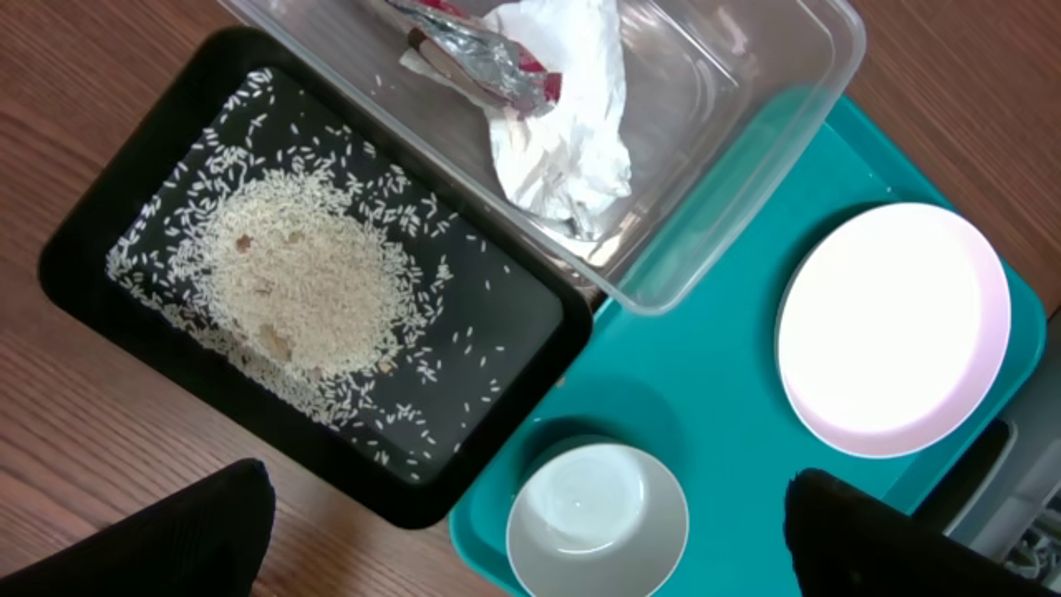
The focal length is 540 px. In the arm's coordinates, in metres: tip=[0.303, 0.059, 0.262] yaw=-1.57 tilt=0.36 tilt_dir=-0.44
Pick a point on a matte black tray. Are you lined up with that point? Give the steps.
Matte black tray: pixel (506, 309)
Going straight down, the gripper lands at: (466, 298)
Error right in the image ≈ 0.027 m
Error up in the image ≈ -0.008 m
Image right, in the arm's axes = (cos(yaw), sin(yaw)) = (cos(-1.57), sin(-1.57)) = (0.001, -1.000)
Image up, in the arm's axes = (-sin(yaw), cos(yaw)) = (1.000, 0.001)
Move = error right * image right + error up * image up = 0.027 * (0.001, -1.000) + (-0.008) * (1.000, 0.001) = (-0.008, -0.027) m
Goal = tip + move = (0.303, 0.059) + (-0.008, -0.027) = (0.295, 0.032) m
Distance to move = sqrt((-0.008)^2 + (-0.027)^2) = 0.028 m
Lined up (within 0.02 m)? 0.028 >= 0.02, so no
